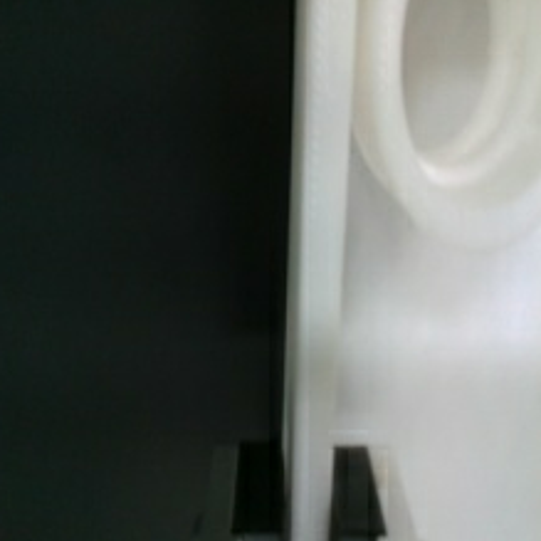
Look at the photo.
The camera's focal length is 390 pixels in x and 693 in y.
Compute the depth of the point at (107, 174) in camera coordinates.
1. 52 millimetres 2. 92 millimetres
2. 92 millimetres
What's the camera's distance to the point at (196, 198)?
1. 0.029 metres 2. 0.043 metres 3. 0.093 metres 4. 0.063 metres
3. 0.093 metres
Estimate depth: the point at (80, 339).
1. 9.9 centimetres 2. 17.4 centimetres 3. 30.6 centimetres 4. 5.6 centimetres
1. 9.9 centimetres
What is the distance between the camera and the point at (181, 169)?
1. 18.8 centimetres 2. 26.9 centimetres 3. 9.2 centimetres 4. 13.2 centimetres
3. 9.2 centimetres
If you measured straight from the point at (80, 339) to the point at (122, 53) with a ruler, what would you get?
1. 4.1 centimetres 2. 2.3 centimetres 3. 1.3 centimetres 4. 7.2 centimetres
1. 4.1 centimetres
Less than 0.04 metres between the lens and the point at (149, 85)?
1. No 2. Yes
1. No
